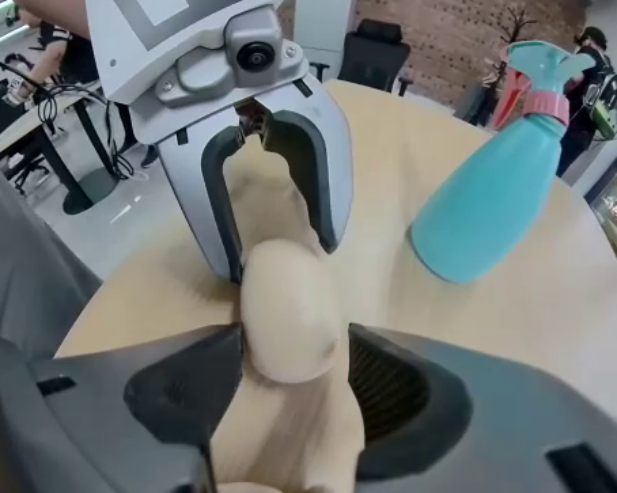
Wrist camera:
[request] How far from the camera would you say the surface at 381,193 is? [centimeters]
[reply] 21.5 cm
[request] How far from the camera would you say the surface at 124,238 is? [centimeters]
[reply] 103.9 cm
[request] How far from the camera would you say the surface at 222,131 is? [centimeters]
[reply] 10.8 cm
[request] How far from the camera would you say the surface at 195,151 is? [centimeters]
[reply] 10.7 cm
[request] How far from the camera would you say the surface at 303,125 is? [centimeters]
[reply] 11.9 cm
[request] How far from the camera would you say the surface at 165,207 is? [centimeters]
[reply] 119.9 cm
